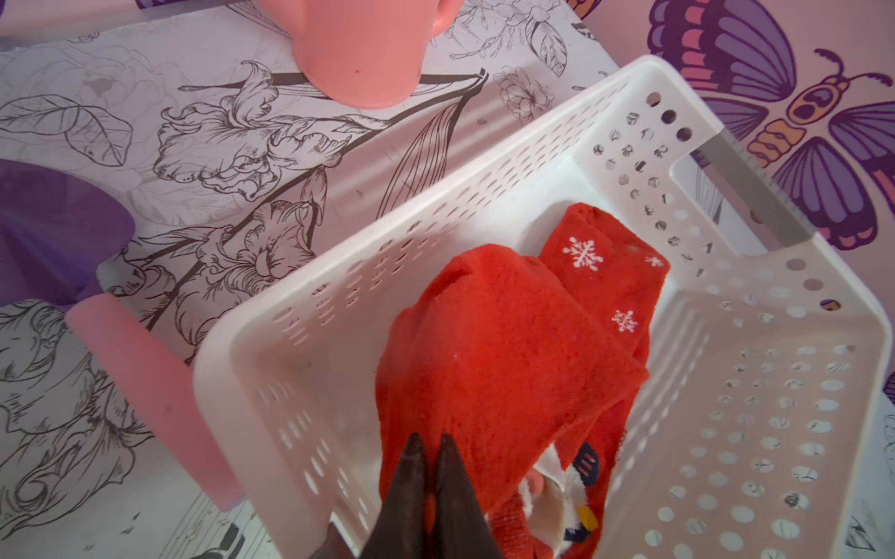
How far is the fingertip position from the white basket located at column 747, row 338? Use cm.

27.4 cm

Relative to my fingertips, how far to the side is the pink handle located at column 147, row 371? Use cm.

11.6 cm to the left

How far back from the lens is the pink handle located at column 147, row 371? Use cm.

12.8 cm

